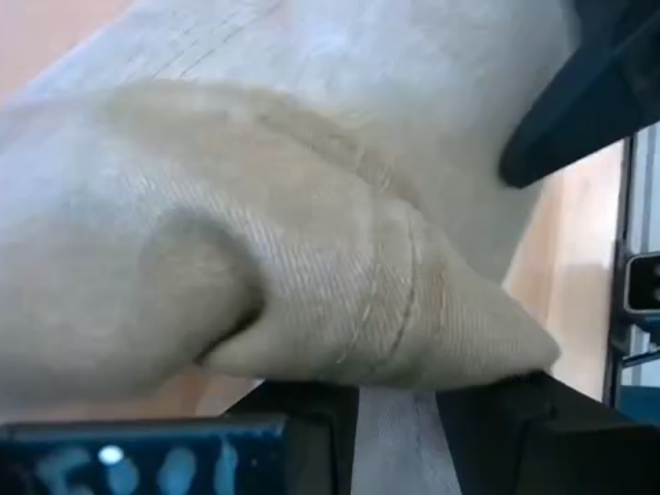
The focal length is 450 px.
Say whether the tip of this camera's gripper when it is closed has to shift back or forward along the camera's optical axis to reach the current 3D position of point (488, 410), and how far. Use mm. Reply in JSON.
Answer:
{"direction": "back", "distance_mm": 39}

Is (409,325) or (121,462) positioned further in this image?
(409,325)

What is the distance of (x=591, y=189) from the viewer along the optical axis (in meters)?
0.227

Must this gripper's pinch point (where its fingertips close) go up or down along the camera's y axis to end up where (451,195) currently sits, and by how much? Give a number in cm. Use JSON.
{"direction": "up", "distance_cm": 3.4}

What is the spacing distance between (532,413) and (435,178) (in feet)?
0.228

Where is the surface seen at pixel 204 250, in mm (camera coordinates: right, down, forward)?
(-20, 1, 73)

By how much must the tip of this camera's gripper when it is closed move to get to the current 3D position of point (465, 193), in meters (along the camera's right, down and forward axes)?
(0.020, -0.035, 0.012)

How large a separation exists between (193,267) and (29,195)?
0.107ft

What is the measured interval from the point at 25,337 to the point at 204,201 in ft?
0.124

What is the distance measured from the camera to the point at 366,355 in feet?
0.223

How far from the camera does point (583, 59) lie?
0.106 metres

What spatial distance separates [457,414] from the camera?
0.083 metres

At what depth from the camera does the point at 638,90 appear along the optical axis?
10.8cm

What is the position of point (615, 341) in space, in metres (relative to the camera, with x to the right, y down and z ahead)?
(0.179, 0.059, 0.265)

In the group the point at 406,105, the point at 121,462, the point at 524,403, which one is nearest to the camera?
the point at 121,462

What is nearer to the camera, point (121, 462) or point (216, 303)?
point (121, 462)

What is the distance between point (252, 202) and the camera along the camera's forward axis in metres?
0.072

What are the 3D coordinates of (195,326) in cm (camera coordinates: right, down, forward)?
(-2.2, 1.3, 7.4)

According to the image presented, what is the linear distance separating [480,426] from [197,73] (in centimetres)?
9.4

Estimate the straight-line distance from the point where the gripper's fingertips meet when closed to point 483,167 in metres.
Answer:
0.053

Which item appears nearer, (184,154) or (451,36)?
(184,154)

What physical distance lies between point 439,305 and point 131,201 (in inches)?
2.09

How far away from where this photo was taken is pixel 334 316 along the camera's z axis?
0.068 meters

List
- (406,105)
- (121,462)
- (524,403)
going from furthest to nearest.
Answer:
1. (406,105)
2. (524,403)
3. (121,462)

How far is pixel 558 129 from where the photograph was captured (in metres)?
0.112

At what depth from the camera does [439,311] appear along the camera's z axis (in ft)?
0.231

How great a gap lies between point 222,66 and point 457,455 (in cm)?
9.8
